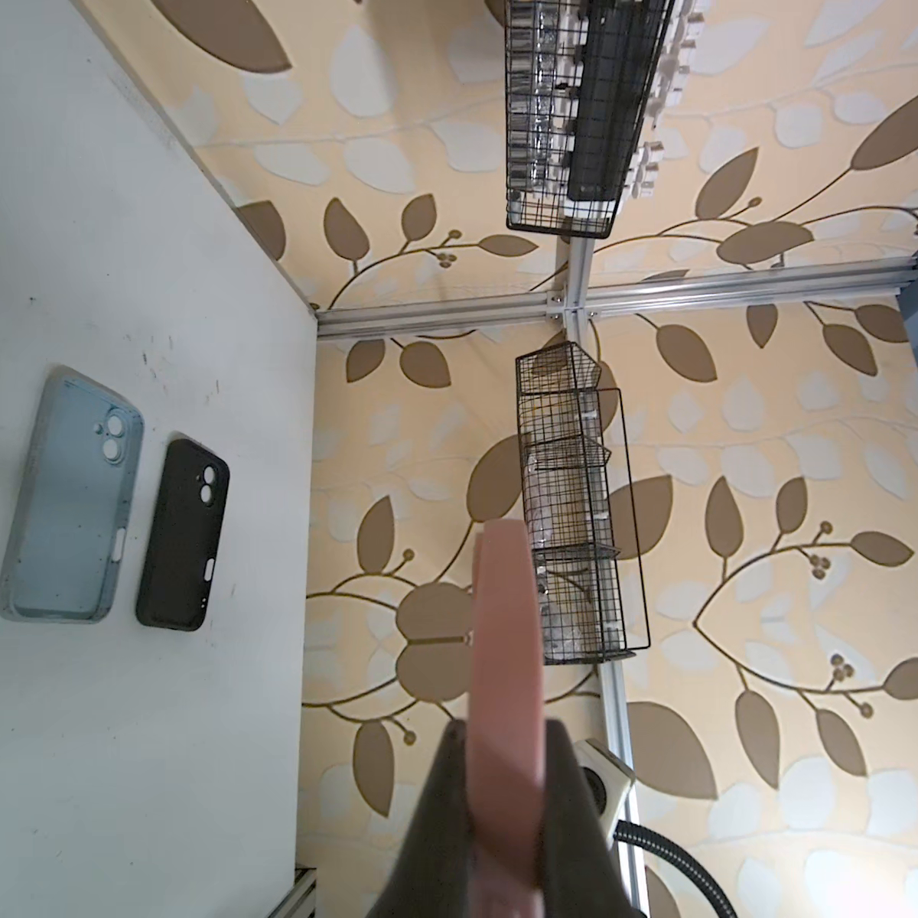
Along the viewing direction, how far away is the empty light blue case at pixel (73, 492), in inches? roughly 13.7 inches
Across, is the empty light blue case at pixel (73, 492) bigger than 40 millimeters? yes
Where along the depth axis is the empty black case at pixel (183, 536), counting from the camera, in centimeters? roughly 45.1 centimeters
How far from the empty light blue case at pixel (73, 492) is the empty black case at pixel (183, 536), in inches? roughly 4.4 inches
